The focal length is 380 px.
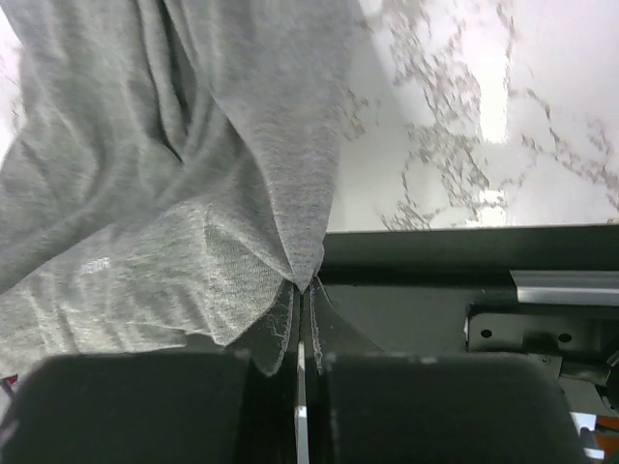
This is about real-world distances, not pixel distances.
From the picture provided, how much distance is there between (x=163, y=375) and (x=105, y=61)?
25.1 cm

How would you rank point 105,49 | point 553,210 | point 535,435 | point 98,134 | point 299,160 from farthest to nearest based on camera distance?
1. point 98,134
2. point 105,49
3. point 553,210
4. point 299,160
5. point 535,435

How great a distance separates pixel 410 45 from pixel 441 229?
9.9 centimetres

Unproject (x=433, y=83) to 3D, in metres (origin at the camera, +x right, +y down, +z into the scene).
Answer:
(0.063, -0.074, 0.187)

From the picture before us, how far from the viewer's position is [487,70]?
178mm

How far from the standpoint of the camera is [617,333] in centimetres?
20.4

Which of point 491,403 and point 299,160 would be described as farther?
point 299,160

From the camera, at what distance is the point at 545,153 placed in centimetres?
18.5

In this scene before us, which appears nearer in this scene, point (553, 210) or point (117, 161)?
point (553, 210)

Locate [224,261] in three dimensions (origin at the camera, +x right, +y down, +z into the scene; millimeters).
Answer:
(-35, 12, 162)

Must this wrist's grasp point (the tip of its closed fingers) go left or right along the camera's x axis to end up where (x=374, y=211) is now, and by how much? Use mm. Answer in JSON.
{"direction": "right", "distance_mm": 42}

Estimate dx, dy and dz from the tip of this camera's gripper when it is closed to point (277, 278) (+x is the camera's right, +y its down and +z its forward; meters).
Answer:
(-0.010, -0.002, 0.002)

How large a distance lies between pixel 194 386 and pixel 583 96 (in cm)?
20.8

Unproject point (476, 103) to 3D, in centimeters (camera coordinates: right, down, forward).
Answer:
(8.3, -6.4, 18.5)

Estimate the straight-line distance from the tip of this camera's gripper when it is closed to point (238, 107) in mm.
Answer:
100

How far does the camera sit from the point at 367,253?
238mm

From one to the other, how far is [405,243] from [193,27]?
167 millimetres

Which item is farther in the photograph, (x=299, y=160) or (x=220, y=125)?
(x=220, y=125)

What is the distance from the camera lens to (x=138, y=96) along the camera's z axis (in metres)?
0.225

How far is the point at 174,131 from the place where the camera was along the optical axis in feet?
0.742

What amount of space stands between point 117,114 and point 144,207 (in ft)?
0.199

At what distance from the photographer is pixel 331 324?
0.095 meters

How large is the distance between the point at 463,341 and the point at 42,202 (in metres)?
0.295

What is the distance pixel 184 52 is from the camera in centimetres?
21.0

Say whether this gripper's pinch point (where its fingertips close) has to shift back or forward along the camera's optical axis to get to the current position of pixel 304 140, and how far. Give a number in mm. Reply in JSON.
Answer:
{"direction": "forward", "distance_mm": 25}

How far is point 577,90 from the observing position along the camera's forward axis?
0.560 feet

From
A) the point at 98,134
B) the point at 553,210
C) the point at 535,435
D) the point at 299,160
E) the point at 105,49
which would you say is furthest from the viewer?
the point at 98,134
